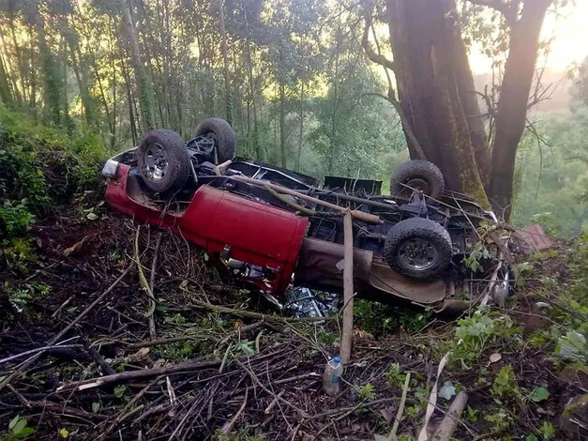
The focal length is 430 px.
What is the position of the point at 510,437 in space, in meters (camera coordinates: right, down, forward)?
(1.03, 1.03, 2.06)

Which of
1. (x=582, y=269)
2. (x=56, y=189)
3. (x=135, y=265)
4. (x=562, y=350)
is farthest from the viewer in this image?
(x=56, y=189)

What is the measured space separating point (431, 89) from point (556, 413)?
16.9 feet

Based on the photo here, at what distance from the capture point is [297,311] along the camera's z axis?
519cm

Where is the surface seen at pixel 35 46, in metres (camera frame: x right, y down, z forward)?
(-9.21, -6.19, 15.38)

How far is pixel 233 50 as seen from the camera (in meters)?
17.6

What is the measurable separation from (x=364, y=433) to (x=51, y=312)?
273 centimetres

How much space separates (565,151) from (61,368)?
952 inches

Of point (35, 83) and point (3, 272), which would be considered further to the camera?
point (35, 83)

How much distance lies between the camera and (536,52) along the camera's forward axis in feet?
20.5

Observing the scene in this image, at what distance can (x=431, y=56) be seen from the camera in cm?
632

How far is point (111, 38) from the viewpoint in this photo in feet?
54.1

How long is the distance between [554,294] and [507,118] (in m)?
4.36

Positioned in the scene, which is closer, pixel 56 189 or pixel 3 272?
pixel 3 272

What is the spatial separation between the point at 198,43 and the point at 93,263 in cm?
1486

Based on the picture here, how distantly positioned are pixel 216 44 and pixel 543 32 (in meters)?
13.5

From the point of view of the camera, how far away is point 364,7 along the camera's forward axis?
9227 millimetres

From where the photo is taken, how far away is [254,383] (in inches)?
104

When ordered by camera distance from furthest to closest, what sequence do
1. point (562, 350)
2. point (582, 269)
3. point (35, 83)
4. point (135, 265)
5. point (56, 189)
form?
point (35, 83)
point (56, 189)
point (135, 265)
point (582, 269)
point (562, 350)

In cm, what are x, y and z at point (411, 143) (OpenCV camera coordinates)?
(183, -121, 675)

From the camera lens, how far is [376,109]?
1941 cm

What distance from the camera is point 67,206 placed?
5.21m

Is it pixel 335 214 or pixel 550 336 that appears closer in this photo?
pixel 550 336
